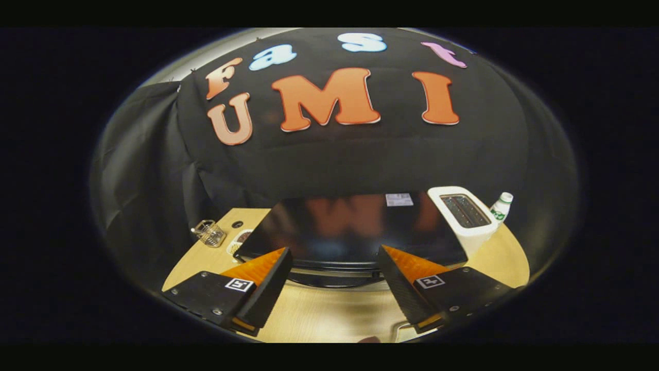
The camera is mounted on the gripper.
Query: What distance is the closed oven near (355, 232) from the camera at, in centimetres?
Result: 26.8 centimetres
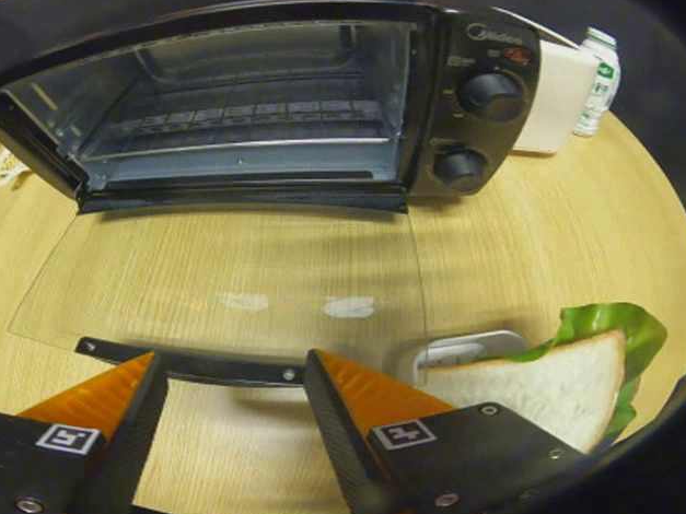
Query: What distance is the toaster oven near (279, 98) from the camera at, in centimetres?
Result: 32.9 centimetres
